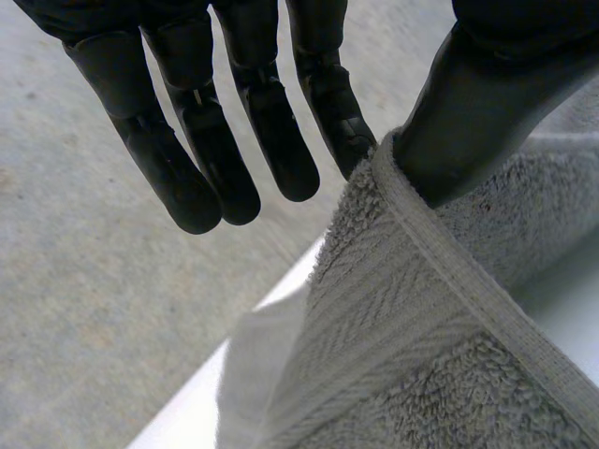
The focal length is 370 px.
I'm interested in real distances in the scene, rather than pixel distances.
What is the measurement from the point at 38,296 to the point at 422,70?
3.032ft

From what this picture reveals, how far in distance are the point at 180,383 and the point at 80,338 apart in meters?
0.16

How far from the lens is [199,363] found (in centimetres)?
59.3

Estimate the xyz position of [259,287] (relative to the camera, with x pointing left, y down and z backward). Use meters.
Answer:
(0.072, 0.107, -0.655)

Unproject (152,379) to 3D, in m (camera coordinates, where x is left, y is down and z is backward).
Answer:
(0.229, 0.234, -0.563)

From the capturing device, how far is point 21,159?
0.54m

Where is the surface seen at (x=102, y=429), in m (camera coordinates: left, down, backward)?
(0.287, 0.293, -0.527)

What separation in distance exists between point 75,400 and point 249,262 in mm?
325

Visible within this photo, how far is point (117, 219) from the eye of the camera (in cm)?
57.8

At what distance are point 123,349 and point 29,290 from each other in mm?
155

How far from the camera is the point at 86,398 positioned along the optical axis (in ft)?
1.72

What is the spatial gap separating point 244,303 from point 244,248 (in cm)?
9.7

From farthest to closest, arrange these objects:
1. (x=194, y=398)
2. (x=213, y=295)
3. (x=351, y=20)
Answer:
(x=351, y=20), (x=213, y=295), (x=194, y=398)

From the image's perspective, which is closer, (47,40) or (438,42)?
(47,40)

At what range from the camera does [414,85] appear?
0.89 meters

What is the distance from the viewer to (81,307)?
0.54 meters

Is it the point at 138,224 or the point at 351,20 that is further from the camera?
the point at 351,20

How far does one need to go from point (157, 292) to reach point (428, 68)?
81.6 centimetres

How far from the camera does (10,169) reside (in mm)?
531

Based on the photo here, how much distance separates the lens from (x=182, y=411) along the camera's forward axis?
1.645 ft

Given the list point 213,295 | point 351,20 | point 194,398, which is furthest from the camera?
point 351,20

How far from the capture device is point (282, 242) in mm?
687
